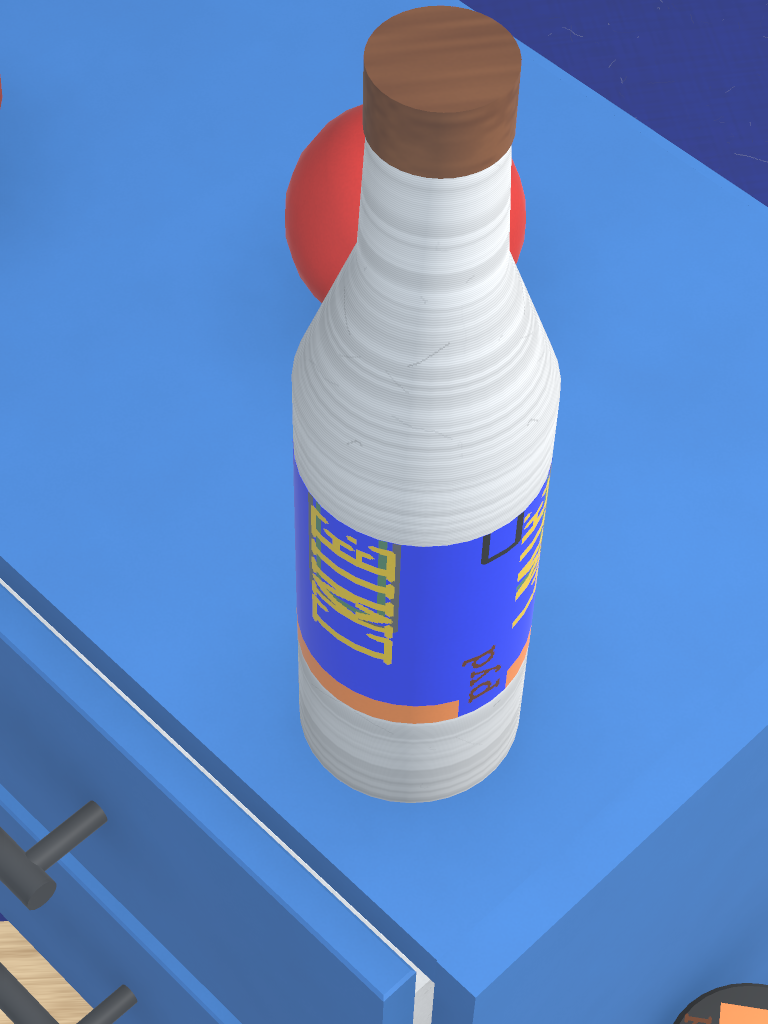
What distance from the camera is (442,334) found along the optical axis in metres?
0.46

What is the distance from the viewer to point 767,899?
743mm

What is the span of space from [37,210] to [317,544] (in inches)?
9.66

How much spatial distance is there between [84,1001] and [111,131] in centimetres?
32.7

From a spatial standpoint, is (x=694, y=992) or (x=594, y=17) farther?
(x=594, y=17)

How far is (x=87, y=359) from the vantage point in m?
0.68

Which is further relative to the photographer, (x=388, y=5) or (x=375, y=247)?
(x=388, y=5)

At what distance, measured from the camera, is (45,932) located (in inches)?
31.82

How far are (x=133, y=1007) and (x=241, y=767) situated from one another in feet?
0.70

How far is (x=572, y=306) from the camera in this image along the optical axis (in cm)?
69.6

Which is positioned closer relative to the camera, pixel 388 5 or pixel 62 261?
pixel 62 261

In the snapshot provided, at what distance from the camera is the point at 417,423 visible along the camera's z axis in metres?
0.47

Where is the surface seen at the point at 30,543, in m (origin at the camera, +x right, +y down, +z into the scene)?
(-0.101, 0.009, 0.637)

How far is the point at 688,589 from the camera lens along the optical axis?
632 mm

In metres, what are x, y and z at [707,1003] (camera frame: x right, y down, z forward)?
(0.106, 0.161, 0.729)

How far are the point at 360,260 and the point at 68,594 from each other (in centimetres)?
20.2

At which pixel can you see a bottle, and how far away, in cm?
(423,431), 47.1 cm

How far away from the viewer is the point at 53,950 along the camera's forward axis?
2.675ft
